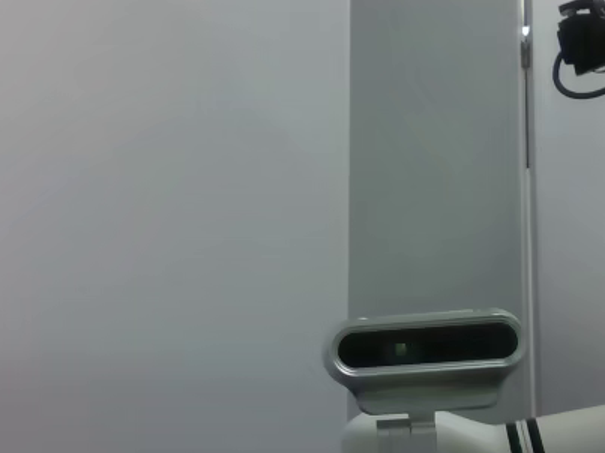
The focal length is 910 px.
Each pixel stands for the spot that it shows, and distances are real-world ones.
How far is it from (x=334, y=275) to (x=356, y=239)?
2.014 ft

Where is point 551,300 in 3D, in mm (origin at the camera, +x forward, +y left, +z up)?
(1350, -363, -109)

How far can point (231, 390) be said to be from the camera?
33.18 inches

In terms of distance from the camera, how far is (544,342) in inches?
52.74

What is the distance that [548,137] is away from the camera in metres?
1.396

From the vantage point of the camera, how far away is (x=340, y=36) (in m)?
0.911

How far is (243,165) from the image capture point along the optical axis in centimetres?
88.6

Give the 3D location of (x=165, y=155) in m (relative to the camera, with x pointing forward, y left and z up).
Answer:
(0.891, 0.134, 0.070)

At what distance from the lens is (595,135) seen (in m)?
1.394

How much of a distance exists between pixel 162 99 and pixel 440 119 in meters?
0.658

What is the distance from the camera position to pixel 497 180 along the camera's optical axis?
4.568 ft

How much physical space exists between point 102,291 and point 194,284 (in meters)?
0.088

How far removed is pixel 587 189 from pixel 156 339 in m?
0.782

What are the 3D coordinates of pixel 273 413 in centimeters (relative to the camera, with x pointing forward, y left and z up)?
(83.7, 2.6, -17.3)

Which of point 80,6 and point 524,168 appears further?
point 524,168

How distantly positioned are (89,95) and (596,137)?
812 millimetres

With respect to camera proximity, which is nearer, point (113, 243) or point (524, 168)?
point (113, 243)

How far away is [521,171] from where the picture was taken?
4.545 ft

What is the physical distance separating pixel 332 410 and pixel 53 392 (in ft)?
0.860

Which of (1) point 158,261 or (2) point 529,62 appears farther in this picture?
(2) point 529,62

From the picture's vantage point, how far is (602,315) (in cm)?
134.0
